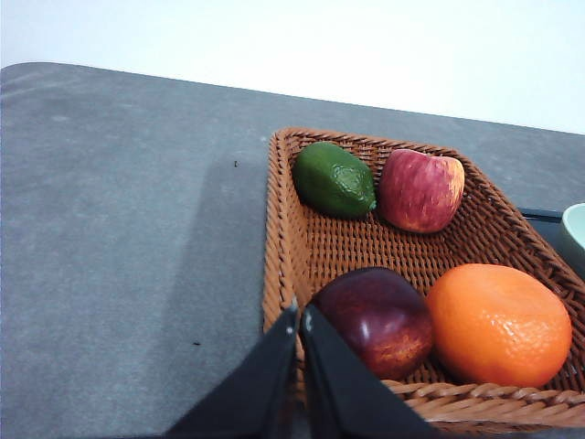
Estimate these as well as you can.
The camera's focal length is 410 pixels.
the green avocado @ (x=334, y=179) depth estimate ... 350mm
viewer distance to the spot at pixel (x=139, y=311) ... 268mm
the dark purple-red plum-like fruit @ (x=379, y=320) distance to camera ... 199mm
